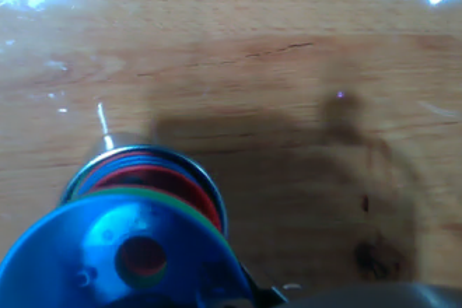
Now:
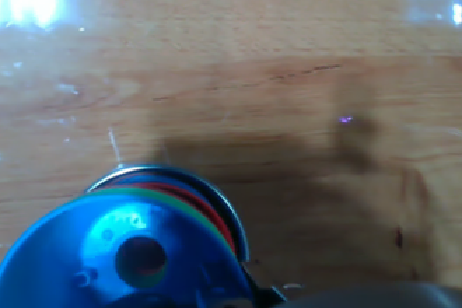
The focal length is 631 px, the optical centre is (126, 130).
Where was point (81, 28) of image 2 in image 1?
[70, 8]
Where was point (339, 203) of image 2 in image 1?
[310, 172]
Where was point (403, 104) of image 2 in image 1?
[371, 80]
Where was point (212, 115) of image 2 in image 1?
[192, 90]
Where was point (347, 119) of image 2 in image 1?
[318, 94]
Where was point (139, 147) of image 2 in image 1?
[125, 120]
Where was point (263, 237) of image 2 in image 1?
[240, 203]
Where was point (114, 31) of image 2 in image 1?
[101, 11]
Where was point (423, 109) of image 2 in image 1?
[389, 85]
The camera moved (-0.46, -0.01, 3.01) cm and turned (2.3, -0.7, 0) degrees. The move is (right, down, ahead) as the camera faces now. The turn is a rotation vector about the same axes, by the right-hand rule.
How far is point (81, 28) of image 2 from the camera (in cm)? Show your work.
In image 1: (70, 8)
Lens distortion: small
Without the rotation = (70, 8) rotated by (-2.3, 0.7, 0) degrees = (78, 34)
Parallax in y = 34 − 28 = 6 px, too small to triangulate
Depth ≈ 41.4 cm
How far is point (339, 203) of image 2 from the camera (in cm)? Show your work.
In image 1: (310, 172)
Lens distortion: small
Without the rotation = (310, 172) rotated by (-2.3, 0.7, 0) degrees = (319, 198)
Parallax in x = 319 − 339 = -20 px
Pixels from centre = 319 − 126 = 193 px
Depth = (focal length × move right − pixels from centre × move ahead) / parallax = (631 × (-0.46) − 193 × 3.01) / (-20) = (-290.26 − 580.93) / (-20) = -871.19 / (-20) = 43.6 cm
